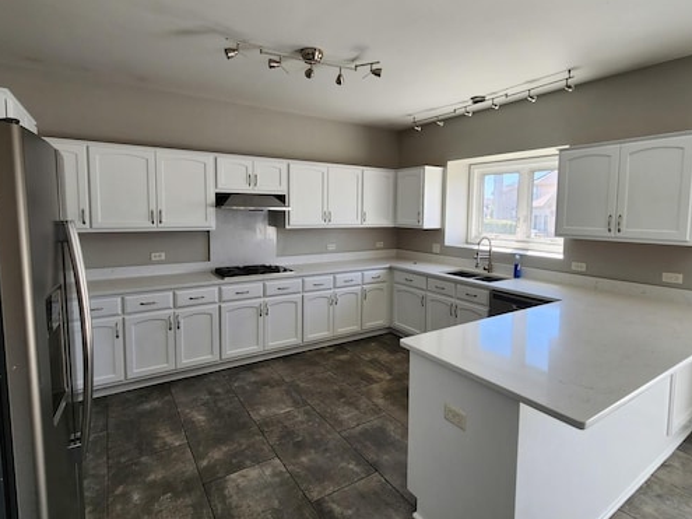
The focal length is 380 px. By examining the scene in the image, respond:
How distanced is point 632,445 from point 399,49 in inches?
108

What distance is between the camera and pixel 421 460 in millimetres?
1926

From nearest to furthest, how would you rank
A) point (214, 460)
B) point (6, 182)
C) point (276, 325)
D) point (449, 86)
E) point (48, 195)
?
1. point (6, 182)
2. point (48, 195)
3. point (214, 460)
4. point (449, 86)
5. point (276, 325)

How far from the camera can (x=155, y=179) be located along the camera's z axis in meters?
3.37

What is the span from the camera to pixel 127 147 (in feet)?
10.6

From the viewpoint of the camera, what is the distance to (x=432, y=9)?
6.68 feet

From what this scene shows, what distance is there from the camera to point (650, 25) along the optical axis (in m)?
2.16

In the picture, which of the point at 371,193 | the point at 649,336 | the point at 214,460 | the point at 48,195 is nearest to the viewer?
the point at 48,195

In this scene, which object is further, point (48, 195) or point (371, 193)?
point (371, 193)

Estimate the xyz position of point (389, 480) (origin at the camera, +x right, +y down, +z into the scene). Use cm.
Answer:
(25, 126, 226)

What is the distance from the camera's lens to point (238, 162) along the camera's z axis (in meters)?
3.75

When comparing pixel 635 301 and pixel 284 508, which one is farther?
pixel 635 301

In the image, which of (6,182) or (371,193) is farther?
(371,193)

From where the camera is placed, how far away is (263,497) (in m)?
2.14

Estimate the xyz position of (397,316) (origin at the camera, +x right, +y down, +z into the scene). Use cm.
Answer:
(62, 67, 458)

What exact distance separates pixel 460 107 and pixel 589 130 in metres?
1.28

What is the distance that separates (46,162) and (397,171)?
4047 millimetres

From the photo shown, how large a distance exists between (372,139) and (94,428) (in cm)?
418

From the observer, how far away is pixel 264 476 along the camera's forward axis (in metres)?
2.30

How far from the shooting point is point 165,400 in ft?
10.4

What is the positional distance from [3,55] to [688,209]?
489 centimetres

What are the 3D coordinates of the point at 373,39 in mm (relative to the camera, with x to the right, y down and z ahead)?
(186, -1443, 2426)

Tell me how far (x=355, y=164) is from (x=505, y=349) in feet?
11.8
